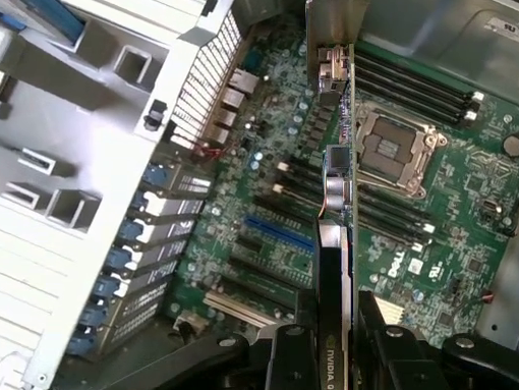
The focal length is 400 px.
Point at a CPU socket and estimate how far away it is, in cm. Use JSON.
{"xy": [395, 144], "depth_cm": 39.0}
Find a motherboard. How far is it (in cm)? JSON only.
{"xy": [450, 152], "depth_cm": 39.0}
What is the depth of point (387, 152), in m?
0.390
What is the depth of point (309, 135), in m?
0.388
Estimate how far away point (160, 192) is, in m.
0.279
